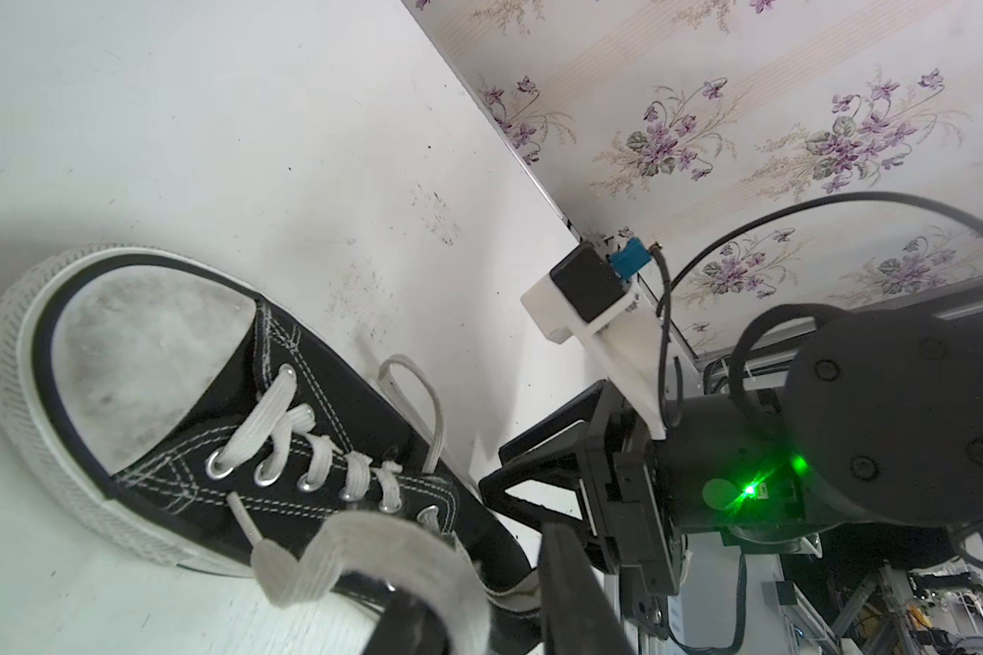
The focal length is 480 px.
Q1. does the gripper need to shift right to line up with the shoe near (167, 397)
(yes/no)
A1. No

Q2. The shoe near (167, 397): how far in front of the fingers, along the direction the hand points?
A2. 53 millimeters

